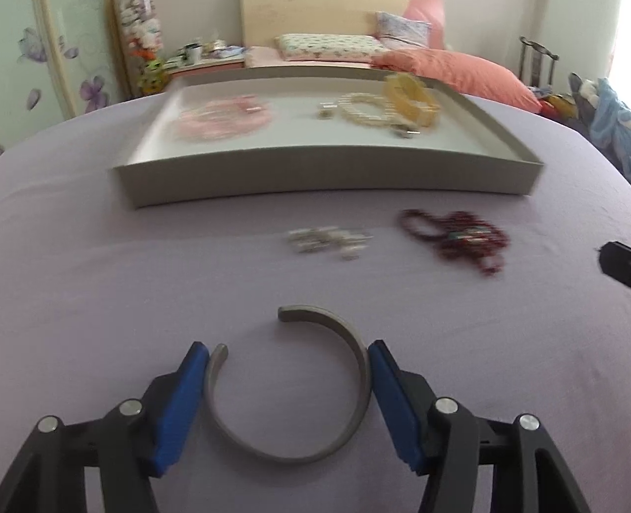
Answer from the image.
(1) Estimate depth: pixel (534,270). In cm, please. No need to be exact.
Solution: 16 cm
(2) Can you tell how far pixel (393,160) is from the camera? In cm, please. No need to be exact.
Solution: 18 cm
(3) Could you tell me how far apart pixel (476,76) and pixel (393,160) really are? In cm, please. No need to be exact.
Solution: 121 cm
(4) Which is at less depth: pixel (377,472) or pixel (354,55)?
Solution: pixel (377,472)
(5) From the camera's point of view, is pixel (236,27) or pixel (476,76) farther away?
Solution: pixel (236,27)
